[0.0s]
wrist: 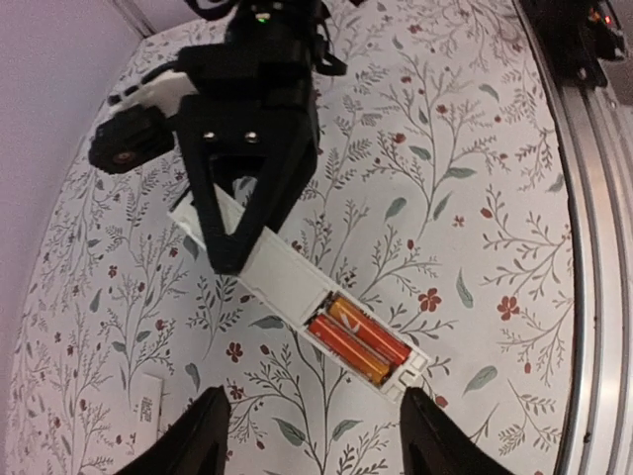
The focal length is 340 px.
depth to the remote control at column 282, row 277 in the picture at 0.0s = 15.3 centimetres.
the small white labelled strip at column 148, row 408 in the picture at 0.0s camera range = 27.7 centimetres.
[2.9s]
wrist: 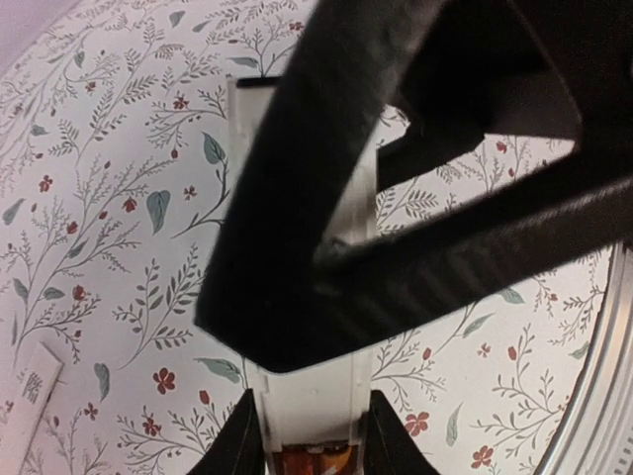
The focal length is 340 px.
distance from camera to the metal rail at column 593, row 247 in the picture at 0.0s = 21.3 centimetres.
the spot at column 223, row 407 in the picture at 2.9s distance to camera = 19.1 centimetres.
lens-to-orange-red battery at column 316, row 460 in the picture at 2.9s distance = 7.7 centimetres.
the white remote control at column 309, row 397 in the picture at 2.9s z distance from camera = 7.4 centimetres.
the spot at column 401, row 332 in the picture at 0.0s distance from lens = 24.3 centimetres.
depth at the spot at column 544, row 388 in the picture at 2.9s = 19.9 centimetres.
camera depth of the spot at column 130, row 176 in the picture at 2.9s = 23.5 centimetres.
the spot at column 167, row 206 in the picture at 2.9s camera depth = 23.0 centimetres.
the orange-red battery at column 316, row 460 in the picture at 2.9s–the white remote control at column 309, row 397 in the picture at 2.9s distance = 2.3 centimetres.
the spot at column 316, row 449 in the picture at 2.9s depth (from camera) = 7.8 centimetres.
